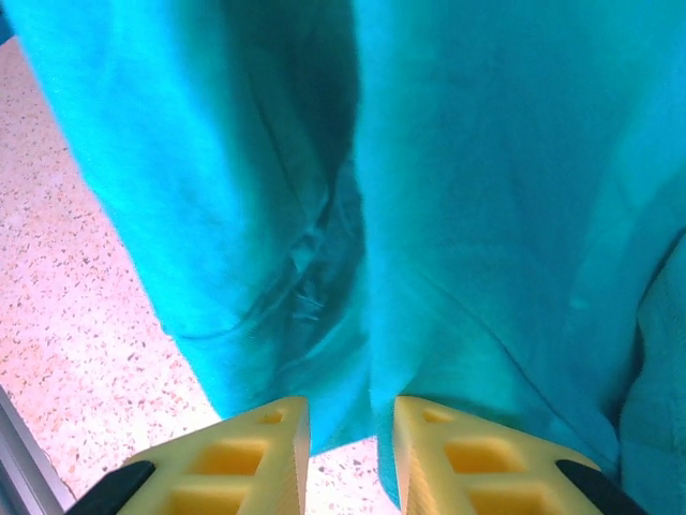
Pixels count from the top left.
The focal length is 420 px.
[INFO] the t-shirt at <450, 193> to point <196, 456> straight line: 6.3 centimetres
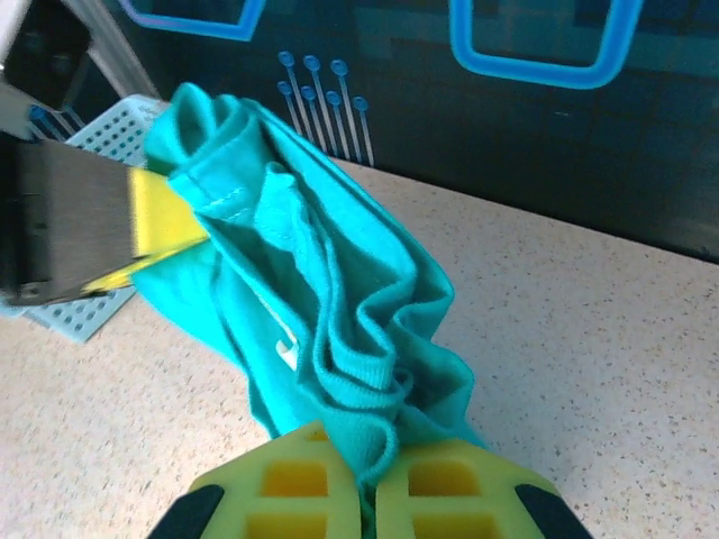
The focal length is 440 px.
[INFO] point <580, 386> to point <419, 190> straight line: 26.6 centimetres
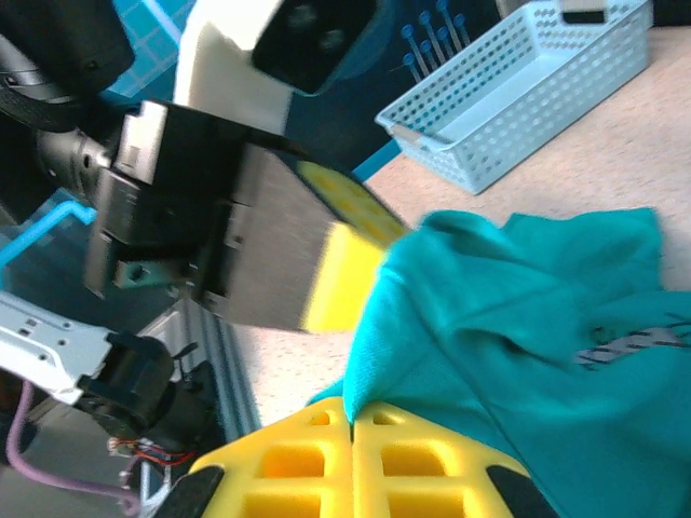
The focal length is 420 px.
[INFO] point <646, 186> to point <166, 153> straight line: 43.6 centimetres
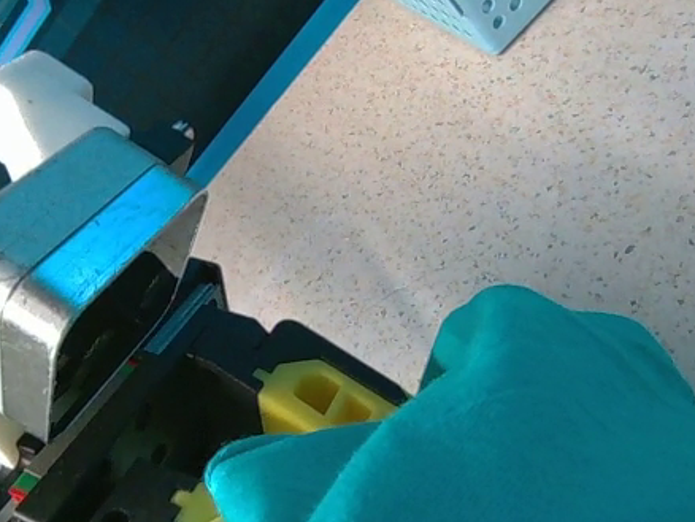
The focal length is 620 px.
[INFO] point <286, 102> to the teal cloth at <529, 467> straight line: 57.2 centimetres
